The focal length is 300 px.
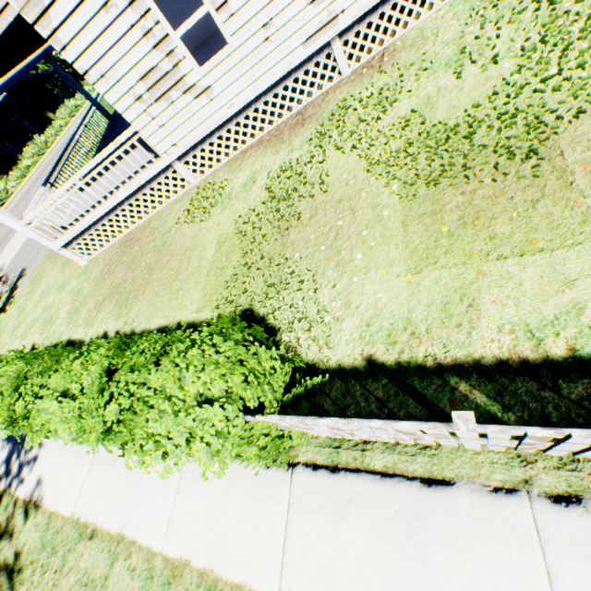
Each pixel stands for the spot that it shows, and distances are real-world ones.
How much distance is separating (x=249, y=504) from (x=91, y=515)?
9.83 ft

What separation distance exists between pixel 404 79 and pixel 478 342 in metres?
5.81

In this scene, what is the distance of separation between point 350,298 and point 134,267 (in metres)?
6.66

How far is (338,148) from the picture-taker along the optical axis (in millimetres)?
6016

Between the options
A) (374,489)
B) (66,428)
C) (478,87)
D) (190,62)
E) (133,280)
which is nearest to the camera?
(374,489)

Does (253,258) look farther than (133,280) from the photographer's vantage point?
No

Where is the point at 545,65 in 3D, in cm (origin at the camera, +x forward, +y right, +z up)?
(448, 379, 349)

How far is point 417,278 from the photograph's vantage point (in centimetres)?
388

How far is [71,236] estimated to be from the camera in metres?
9.22

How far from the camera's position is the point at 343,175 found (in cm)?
556

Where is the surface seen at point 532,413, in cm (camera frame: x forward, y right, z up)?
(270, 217, -108)

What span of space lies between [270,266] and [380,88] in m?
4.60

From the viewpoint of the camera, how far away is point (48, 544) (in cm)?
473

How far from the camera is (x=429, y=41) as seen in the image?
6363 mm

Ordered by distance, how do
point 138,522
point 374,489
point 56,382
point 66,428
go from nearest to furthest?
point 374,489
point 66,428
point 56,382
point 138,522

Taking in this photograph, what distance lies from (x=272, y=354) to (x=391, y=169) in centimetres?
402

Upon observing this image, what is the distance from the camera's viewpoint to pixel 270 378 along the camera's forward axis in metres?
2.59

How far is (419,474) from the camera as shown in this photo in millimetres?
2811

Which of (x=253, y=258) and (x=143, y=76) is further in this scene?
(x=143, y=76)

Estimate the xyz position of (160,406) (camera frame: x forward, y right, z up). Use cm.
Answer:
(256, -117, -96)

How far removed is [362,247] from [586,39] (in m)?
4.47

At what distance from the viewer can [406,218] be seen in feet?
14.5

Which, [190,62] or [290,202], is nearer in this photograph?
[290,202]
